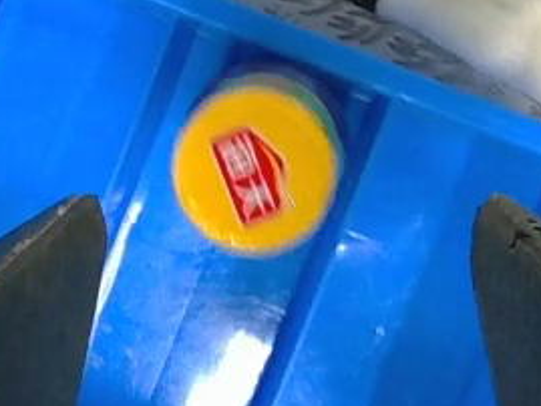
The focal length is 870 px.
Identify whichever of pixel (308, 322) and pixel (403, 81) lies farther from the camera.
Pixel (308, 322)

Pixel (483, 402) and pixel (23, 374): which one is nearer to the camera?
Pixel (23, 374)

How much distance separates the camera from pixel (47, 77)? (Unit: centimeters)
36.3 cm

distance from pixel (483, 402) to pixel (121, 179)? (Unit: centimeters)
17.2 cm

